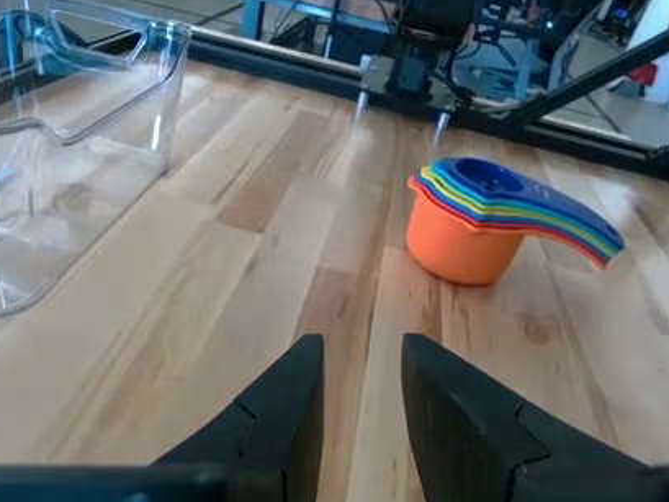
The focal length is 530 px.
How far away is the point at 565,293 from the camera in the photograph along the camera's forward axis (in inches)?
16.03

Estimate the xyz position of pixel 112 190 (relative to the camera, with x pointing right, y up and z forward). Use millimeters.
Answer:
(-167, 45, 394)

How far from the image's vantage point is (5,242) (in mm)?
318

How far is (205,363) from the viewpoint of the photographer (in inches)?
10.69

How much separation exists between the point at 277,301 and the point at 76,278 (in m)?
0.119

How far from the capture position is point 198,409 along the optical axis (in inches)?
9.72

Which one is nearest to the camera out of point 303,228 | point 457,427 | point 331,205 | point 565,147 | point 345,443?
point 457,427

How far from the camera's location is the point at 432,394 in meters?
0.084

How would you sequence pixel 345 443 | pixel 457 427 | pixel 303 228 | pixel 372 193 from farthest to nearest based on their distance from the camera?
pixel 372 193 → pixel 303 228 → pixel 345 443 → pixel 457 427

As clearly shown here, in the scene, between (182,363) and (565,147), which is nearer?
(182,363)

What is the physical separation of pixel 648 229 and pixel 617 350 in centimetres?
25.0

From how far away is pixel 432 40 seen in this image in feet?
2.200

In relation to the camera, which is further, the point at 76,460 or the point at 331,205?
the point at 331,205

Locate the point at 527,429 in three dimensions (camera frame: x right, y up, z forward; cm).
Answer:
(2.4, -2.3, 6.7)

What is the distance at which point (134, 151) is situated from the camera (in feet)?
1.485

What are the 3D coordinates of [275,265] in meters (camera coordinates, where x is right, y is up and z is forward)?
(-0.040, -0.010, 0.358)

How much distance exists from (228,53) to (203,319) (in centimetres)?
52.4

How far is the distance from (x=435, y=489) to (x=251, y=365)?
0.204m

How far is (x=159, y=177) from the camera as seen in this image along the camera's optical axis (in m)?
0.427

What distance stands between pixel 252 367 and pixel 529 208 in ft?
0.689

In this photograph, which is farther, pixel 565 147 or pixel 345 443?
pixel 565 147

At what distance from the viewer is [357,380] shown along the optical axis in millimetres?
285

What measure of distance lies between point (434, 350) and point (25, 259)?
0.293 m
